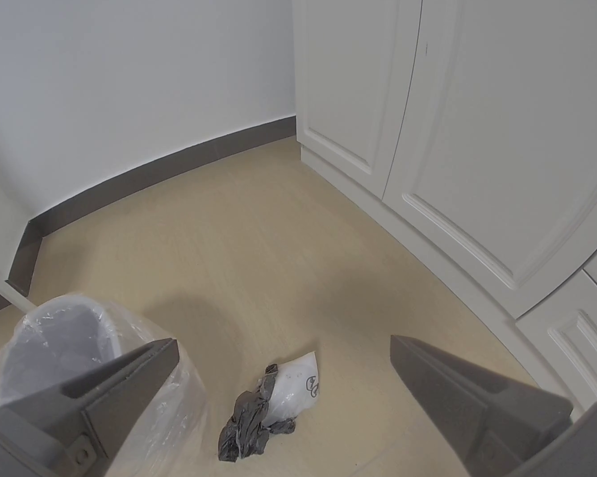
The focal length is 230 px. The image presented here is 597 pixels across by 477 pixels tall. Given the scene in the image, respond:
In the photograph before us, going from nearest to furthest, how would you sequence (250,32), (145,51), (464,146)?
(464,146) < (145,51) < (250,32)

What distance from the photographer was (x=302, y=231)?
61.8 cm

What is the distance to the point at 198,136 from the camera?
76.0cm

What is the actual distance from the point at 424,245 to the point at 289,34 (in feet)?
2.766

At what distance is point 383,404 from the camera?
0.349 metres

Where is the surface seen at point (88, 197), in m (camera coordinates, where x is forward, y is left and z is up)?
(0.634, 0.758, 0.140)

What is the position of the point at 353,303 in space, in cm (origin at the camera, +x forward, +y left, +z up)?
(48.3, -11.9, -13.9)

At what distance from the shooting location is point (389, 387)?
0.368 metres

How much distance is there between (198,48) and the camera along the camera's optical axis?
555 millimetres

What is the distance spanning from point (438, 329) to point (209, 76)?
3.162ft

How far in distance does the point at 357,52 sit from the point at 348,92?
9.6cm

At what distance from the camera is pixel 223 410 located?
0.339 m

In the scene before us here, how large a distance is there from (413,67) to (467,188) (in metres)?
0.233

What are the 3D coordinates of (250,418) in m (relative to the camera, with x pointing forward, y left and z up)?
(0.250, 0.057, -0.233)

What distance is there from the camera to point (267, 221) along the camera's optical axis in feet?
2.113

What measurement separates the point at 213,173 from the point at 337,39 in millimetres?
605

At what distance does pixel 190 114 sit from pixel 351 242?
68.1 cm

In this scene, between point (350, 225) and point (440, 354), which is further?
point (350, 225)

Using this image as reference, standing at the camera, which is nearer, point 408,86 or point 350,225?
point 408,86

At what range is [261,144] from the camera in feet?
3.052

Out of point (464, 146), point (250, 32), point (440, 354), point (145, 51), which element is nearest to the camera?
point (440, 354)

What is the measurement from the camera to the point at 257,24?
1.932 feet

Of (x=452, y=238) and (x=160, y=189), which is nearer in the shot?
(x=452, y=238)
